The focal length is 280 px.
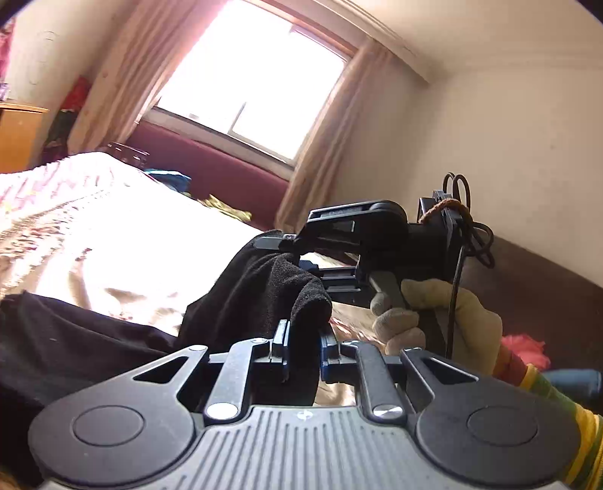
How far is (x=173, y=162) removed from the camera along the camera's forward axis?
6.303ft

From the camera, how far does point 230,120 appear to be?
7.539 feet

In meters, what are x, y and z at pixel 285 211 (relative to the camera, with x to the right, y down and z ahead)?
(-0.126, -0.263, 2.242)

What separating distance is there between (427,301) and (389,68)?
2898mm

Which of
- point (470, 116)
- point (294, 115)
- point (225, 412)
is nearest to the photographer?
point (225, 412)

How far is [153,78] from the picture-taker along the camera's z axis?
1676 mm

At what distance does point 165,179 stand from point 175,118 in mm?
691

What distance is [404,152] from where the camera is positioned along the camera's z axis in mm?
2414

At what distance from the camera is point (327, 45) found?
224.6 cm

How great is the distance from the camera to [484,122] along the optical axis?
1.726 m

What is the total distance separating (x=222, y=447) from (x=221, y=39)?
286.4 cm

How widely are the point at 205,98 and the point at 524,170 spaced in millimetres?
2547

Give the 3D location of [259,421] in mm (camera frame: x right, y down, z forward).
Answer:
(-10, 41, 57)

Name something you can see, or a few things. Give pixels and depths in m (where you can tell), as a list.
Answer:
- black pants [261,287]
- bed [113,234]: 0.529 m

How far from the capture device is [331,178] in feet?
7.658

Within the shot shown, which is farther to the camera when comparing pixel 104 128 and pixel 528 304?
pixel 104 128

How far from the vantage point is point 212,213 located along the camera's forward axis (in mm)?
1136

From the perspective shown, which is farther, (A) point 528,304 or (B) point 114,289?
(A) point 528,304
